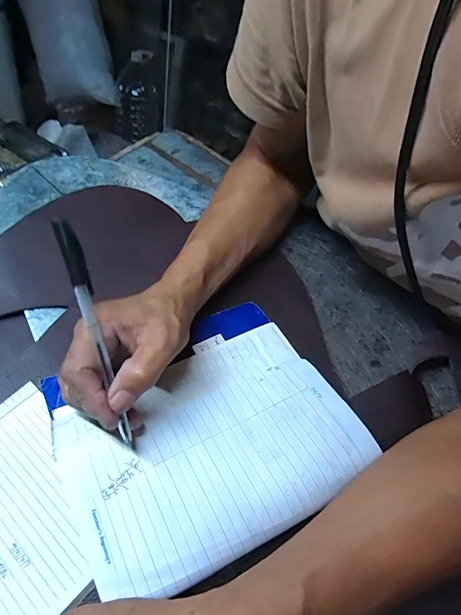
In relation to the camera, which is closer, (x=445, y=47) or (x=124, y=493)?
(x=445, y=47)

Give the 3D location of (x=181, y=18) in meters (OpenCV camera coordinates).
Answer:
(-0.196, -1.044, 1.509)

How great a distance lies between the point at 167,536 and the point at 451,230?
0.855 ft

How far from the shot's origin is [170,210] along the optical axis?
17.75 inches

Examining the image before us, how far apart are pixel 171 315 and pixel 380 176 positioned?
160 millimetres

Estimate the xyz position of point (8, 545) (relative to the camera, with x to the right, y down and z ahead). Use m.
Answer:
(-0.148, 0.159, 0.210)

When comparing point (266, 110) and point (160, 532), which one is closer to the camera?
point (160, 532)

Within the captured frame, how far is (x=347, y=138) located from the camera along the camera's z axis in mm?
267

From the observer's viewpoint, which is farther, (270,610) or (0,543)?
(0,543)

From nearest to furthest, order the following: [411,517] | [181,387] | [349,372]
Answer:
[411,517]
[181,387]
[349,372]

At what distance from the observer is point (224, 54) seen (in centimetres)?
171.0

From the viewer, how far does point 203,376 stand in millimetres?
304

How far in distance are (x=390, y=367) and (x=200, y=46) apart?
1.70m

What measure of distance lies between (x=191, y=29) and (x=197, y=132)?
1.168 feet

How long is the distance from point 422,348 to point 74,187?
1.372 ft

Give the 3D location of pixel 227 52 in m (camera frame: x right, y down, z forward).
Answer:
(-0.028, -1.047, 1.715)

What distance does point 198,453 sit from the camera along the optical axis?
0.830 ft

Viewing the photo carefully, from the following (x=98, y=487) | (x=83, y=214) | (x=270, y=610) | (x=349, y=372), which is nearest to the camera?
(x=270, y=610)

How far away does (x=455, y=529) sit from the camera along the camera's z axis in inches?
7.81

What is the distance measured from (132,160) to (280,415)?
399 mm

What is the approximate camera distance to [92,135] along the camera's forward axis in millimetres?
1723

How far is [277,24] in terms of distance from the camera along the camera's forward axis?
258 mm

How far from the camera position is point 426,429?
262 mm
